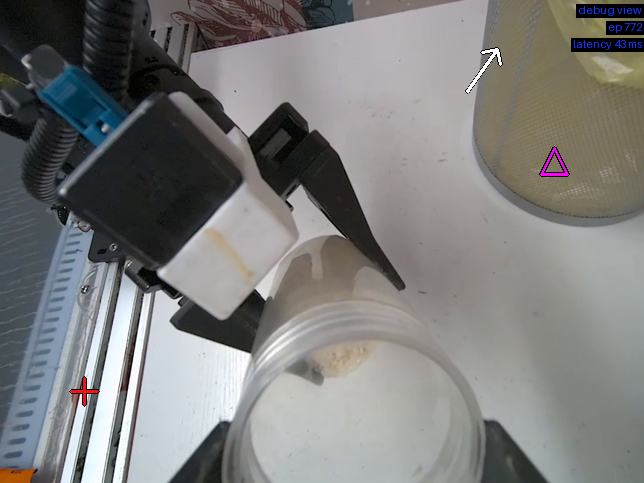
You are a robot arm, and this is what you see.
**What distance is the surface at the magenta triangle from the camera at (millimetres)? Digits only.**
301

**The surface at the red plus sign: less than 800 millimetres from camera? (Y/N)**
Y

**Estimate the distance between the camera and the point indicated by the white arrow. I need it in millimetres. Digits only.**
283

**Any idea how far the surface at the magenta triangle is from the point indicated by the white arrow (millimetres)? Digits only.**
106

